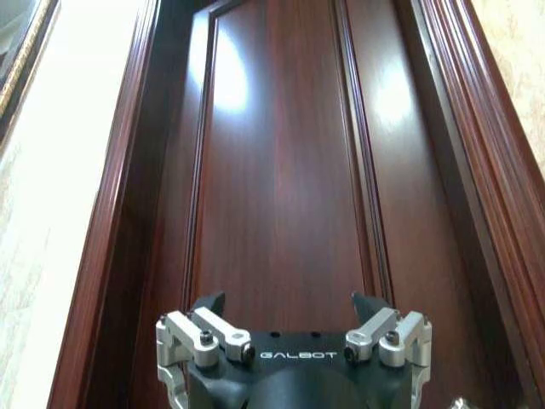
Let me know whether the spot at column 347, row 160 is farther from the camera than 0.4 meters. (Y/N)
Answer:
Y
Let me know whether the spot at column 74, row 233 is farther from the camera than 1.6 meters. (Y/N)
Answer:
N
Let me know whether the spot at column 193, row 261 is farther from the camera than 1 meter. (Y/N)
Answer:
N
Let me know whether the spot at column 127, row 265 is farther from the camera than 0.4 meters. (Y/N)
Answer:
Y
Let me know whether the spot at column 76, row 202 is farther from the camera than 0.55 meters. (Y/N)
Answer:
Y
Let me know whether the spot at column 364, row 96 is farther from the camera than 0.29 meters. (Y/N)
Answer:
Y
